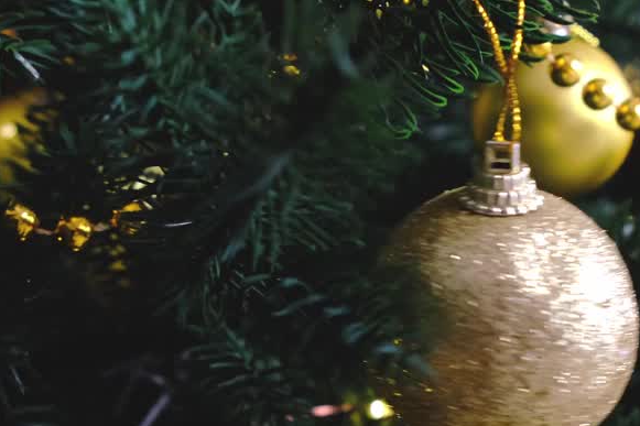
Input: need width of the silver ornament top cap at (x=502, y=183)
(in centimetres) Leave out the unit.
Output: 1.7
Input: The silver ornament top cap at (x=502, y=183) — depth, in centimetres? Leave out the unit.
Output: 29.0
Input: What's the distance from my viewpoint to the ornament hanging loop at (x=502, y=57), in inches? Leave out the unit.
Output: 11.4
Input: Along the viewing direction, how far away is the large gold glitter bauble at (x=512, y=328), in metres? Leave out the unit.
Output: 0.274
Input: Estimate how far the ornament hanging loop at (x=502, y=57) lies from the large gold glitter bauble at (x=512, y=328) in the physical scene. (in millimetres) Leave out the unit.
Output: 62
